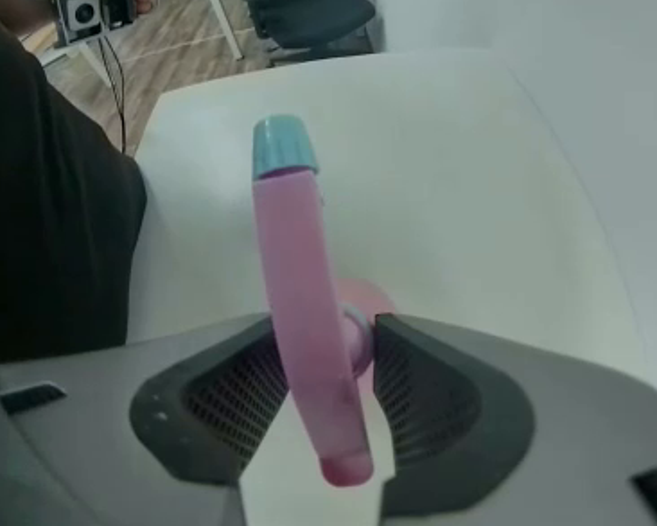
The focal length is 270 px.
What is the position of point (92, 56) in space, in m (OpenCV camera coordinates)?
(-2.018, -1.551, 1.374)

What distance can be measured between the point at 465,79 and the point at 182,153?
0.44 meters

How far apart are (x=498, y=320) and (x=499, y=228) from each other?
9.2 cm

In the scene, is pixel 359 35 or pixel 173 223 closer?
pixel 173 223

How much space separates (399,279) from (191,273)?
0.727 ft

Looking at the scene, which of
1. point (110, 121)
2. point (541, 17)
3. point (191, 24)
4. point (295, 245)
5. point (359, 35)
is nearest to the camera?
point (295, 245)

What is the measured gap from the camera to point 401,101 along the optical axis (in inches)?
12.28

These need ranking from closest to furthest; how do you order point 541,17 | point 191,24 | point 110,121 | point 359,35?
point 541,17 → point 359,35 → point 110,121 → point 191,24

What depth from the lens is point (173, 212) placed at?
0.32 metres

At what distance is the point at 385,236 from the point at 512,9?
0.38 m

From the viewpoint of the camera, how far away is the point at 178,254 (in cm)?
29.8

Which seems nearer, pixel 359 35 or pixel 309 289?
pixel 309 289

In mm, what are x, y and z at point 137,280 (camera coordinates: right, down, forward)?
(-229, 33, 297)

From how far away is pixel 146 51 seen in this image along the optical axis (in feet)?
5.46

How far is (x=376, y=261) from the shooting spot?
266mm

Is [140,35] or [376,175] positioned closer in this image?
[376,175]

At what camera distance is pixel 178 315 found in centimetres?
27.9

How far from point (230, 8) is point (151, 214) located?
268.7 cm

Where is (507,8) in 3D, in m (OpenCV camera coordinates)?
(0.272, -0.353, 0.237)

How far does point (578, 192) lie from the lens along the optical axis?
0.25 m

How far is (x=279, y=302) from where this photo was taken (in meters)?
0.07

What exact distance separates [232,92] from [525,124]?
441 mm

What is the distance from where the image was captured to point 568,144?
0.800 feet
